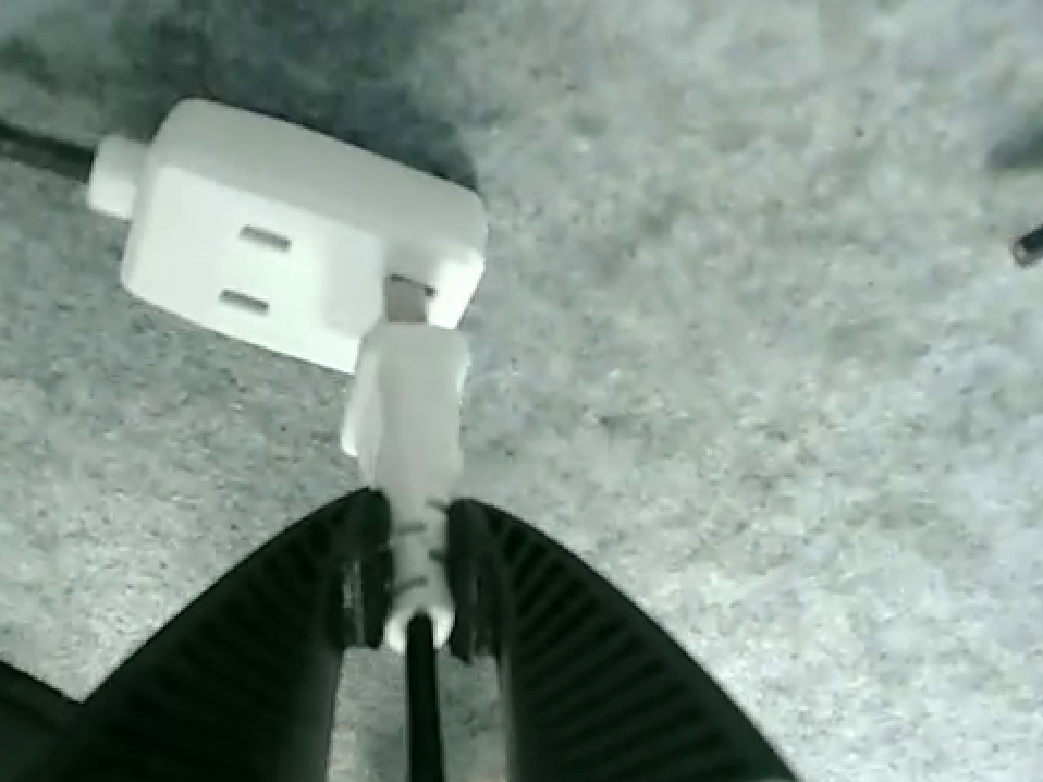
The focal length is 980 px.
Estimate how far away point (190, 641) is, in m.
0.094
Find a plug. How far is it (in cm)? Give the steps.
Location: (273, 231)
Edges: (92, 174), (468, 299)
Size in the image = sqrt((468 - 92)**2 + (299 - 174)**2) = 396 px
Real size ~ 5.6 cm
Depth = focal length * real size / size in the image = 980 * 5.6 / 396 = 13.9 cm
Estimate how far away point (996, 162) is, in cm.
14.3
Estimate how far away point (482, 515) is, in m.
0.119
